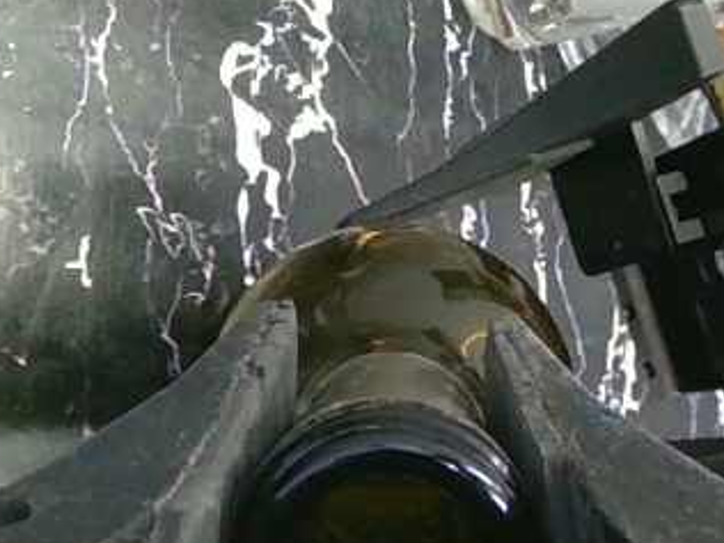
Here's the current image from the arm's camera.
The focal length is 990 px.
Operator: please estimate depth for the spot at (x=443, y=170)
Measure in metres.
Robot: It's 0.285 m away.
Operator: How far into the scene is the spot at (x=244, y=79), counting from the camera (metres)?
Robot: Its depth is about 0.366 m.
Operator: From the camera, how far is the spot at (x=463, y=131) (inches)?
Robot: It's 18.3 in away.
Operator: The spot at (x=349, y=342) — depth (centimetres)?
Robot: 15.7 cm or so.
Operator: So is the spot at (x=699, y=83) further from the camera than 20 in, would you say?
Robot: no
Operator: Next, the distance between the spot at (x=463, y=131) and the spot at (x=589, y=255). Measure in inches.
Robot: Close to 6.2 in.
